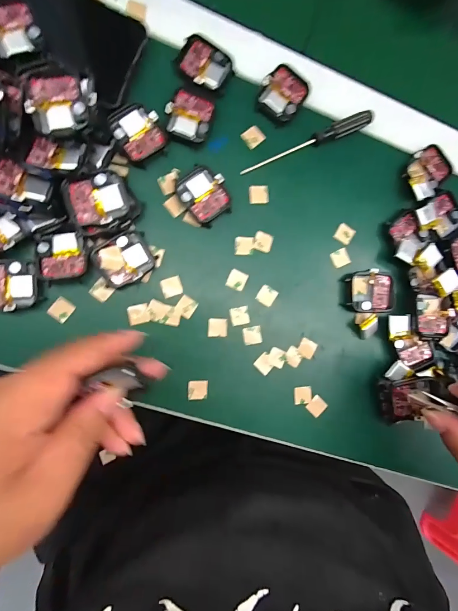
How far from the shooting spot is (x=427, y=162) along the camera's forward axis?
0.997 feet

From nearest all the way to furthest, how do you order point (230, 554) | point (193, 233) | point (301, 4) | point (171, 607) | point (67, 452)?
1. point (67, 452)
2. point (171, 607)
3. point (230, 554)
4. point (193, 233)
5. point (301, 4)

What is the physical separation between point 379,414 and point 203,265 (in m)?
0.212

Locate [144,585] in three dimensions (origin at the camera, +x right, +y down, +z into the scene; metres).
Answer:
(-0.054, 0.181, 0.206)

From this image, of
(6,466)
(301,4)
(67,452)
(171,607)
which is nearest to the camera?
(6,466)

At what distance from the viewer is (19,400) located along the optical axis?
157 millimetres

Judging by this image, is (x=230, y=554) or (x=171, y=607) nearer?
(x=171, y=607)

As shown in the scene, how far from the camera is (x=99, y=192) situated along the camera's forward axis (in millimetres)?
238

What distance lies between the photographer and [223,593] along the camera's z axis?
0.672 feet

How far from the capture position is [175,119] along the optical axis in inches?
10.49

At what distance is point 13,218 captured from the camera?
0.760ft

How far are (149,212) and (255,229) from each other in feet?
0.304

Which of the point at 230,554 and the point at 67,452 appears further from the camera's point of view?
the point at 230,554

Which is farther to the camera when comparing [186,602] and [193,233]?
[193,233]

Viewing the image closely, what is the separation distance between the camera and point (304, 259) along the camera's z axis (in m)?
0.291

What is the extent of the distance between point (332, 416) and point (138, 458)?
0.226 metres

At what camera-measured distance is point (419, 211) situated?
0.292m

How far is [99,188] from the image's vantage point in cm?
23.8

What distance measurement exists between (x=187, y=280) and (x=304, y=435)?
17.3 cm

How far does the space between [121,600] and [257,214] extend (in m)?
0.294

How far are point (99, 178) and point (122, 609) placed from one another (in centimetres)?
28.4

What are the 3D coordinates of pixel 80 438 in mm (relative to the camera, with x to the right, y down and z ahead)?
(-83, 74, 178)

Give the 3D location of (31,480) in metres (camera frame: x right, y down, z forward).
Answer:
(-0.097, 0.086, 0.156)
